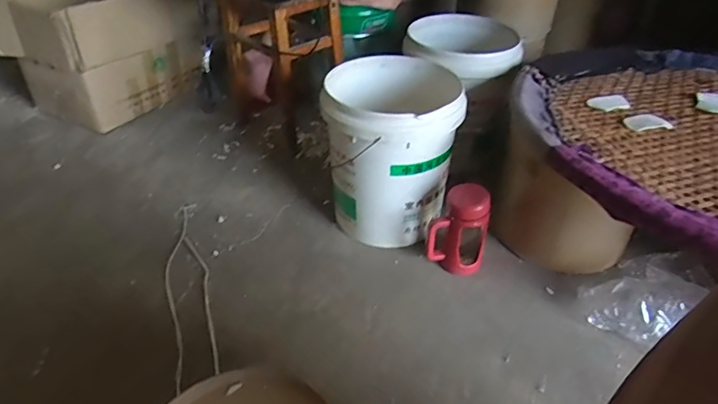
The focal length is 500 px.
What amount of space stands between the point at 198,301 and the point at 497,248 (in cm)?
63.9

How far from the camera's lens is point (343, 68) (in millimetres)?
1087

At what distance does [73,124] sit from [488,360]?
140.0 centimetres

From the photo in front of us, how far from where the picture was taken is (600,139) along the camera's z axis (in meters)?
0.897

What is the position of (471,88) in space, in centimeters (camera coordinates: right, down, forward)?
(27.2, -27.5, 119.0)

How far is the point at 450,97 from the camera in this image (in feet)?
3.696

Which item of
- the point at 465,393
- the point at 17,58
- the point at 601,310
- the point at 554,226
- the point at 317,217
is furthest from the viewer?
the point at 17,58

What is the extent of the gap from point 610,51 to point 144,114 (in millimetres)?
1406

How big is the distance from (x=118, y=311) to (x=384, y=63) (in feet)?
2.440

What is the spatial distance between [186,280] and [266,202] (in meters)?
0.292

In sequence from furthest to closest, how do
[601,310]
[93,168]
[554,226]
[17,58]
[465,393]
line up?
[17,58] > [93,168] > [554,226] > [601,310] > [465,393]

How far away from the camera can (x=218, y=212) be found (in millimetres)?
1233

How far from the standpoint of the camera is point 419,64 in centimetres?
110.1

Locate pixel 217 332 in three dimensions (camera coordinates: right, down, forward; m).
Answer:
(-0.267, 0.246, 0.950)

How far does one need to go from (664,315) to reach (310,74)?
3.636 feet

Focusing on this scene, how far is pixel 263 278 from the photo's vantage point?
1055mm

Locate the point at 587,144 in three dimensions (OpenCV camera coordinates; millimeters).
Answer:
(410, -103, 886)

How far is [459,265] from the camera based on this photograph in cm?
104.0

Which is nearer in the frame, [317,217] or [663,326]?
[663,326]

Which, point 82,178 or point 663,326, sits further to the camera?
point 82,178

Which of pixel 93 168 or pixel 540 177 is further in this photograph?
pixel 93 168

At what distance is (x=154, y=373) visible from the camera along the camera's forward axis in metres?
0.926

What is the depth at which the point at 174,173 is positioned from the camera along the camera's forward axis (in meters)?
1.374
